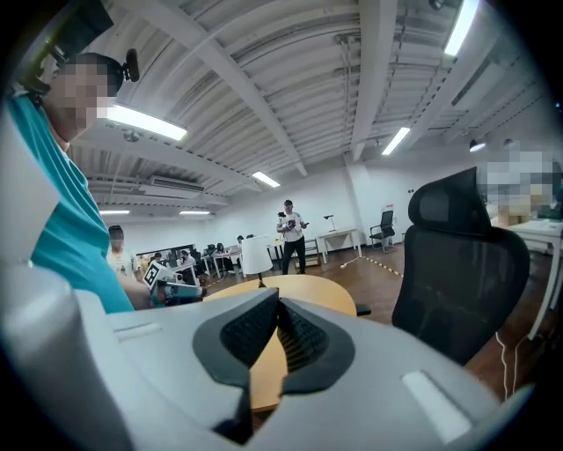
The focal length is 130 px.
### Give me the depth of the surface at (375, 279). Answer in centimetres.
165 cm

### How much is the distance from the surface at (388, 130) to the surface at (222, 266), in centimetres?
578 cm

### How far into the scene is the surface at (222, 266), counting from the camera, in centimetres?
366 cm

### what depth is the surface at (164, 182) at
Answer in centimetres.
209 cm

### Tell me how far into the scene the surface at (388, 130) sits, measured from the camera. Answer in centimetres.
232 cm

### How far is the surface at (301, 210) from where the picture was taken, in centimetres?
375 cm

